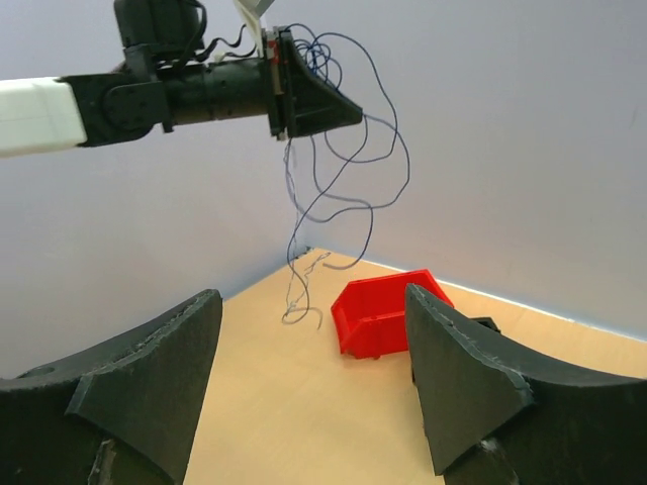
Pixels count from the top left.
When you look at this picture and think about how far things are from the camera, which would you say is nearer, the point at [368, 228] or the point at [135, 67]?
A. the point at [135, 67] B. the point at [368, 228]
A.
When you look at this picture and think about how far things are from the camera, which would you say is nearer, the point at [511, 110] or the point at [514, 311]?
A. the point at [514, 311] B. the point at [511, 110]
B.
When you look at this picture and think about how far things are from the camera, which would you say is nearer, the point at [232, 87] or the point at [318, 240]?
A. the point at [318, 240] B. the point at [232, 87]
B.
